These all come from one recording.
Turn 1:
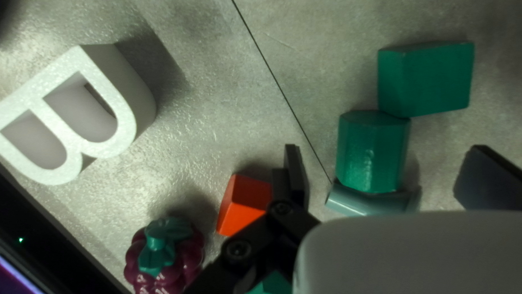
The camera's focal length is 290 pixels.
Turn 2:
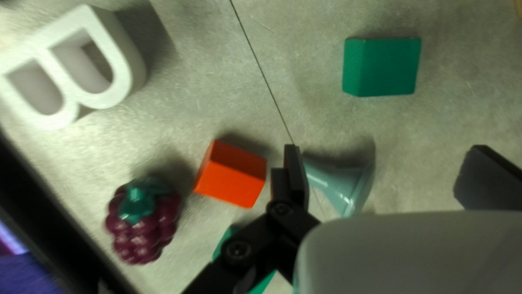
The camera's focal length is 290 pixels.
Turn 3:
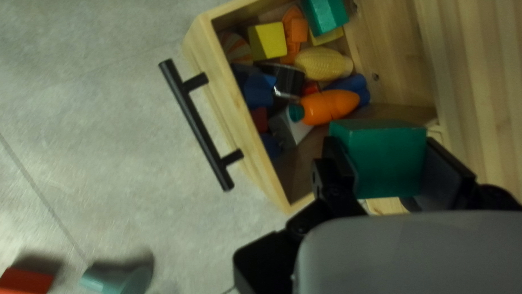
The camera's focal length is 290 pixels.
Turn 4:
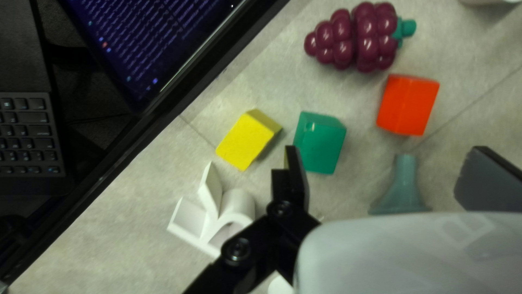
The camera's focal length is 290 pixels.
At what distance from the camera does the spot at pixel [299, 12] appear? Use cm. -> 22.2 cm
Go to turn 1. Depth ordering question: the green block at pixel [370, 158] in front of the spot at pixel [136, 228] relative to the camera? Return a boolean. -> true
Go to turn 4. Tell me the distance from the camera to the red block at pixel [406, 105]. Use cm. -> 21.6 cm
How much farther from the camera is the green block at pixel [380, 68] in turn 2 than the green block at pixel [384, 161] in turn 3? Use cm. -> 4.4 cm
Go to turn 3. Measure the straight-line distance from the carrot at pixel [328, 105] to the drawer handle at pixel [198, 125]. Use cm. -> 13.9 cm
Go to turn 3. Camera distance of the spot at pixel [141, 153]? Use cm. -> 31.7 cm
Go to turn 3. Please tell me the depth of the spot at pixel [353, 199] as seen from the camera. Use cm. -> 11.1 cm
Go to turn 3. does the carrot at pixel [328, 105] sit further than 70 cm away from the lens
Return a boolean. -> false
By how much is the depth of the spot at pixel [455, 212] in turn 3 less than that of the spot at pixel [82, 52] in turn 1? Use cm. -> 4.1 cm
